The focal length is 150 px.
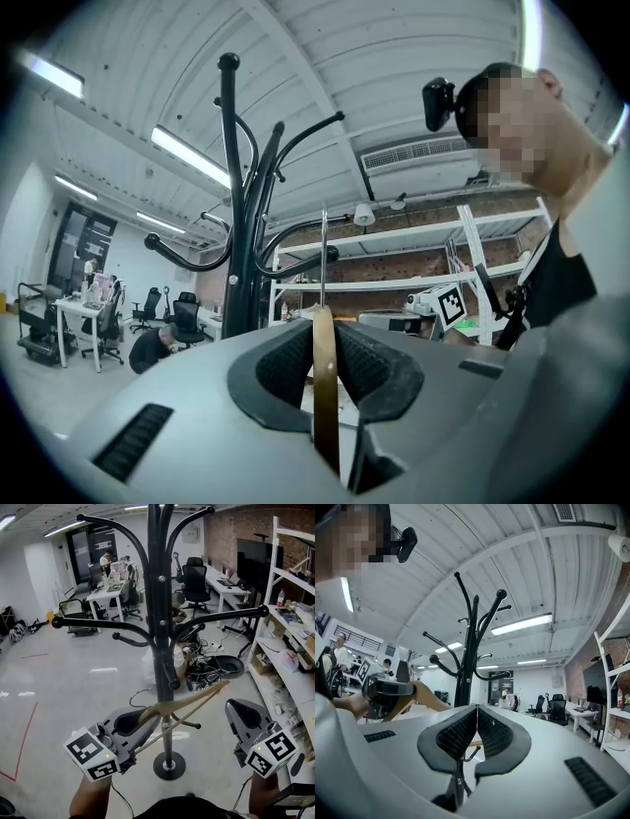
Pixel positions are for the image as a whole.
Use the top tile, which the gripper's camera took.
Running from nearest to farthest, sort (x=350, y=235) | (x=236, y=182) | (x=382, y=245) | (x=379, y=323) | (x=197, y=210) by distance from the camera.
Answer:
1. (x=236, y=182)
2. (x=379, y=323)
3. (x=382, y=245)
4. (x=350, y=235)
5. (x=197, y=210)

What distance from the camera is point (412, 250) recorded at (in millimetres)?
1610

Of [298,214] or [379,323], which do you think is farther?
[298,214]

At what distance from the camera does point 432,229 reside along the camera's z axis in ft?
3.530

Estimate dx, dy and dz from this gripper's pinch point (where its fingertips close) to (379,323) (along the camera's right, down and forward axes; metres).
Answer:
(0.102, 0.072, 0.123)

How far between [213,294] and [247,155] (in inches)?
139.11

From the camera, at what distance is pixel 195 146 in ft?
4.260

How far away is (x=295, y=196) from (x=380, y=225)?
1427 millimetres

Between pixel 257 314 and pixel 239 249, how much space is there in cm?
9.3

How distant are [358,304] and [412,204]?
1.530 meters

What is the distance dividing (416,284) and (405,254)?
0.728 meters

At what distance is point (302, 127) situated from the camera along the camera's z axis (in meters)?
1.254

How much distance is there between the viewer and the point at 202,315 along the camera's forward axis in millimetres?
2462

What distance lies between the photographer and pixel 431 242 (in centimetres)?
139.3

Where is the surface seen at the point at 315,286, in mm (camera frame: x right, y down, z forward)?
(-6, 344, 1446)

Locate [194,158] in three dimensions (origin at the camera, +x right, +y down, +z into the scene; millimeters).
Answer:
(-1220, -928, 1101)

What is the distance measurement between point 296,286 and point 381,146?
6.021 feet

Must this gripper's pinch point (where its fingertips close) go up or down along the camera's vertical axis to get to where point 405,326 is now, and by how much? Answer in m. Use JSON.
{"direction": "down", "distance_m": 0.077}

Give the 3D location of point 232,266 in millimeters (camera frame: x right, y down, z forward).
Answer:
(-112, 21, 182)

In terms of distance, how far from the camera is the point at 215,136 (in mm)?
1241

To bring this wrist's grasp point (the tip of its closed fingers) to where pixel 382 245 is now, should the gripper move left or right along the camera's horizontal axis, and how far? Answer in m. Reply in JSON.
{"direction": "right", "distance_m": 0.710}

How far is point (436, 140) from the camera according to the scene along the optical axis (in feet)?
3.298

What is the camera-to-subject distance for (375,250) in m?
1.708

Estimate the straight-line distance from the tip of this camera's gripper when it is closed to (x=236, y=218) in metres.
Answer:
0.161

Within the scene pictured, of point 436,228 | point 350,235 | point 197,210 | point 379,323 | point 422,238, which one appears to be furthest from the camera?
point 197,210

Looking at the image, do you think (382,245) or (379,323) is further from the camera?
(382,245)

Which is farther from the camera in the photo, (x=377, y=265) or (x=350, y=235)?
(x=350, y=235)
